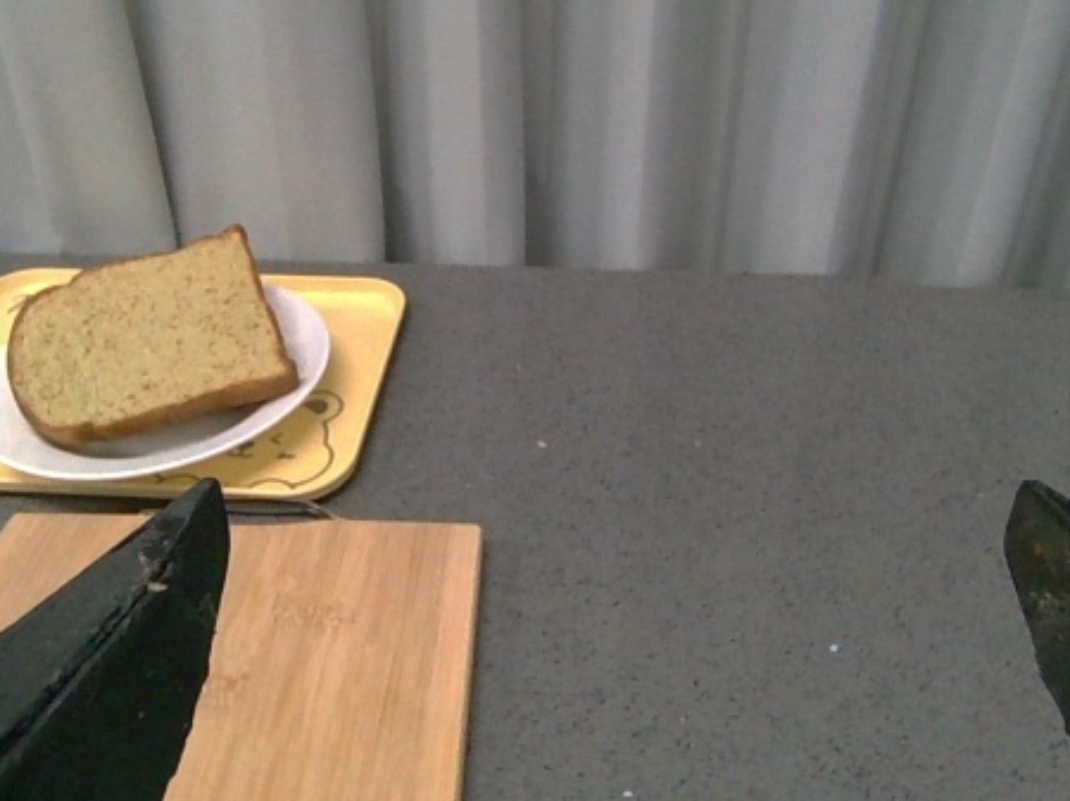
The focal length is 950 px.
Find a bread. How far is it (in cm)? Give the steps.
Location: (155, 341)
Edges: (9, 383), (270, 307)
Size in pixels = √((270 - 9)² + (383 - 307)²) = 272 px
True size ≈ 14.6 cm
Depth = focal length × true size / size in pixels = 950 × 14.6 / 272 = 51.0 cm
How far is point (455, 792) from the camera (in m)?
0.348
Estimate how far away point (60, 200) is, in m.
0.707
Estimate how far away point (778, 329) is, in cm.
66.0
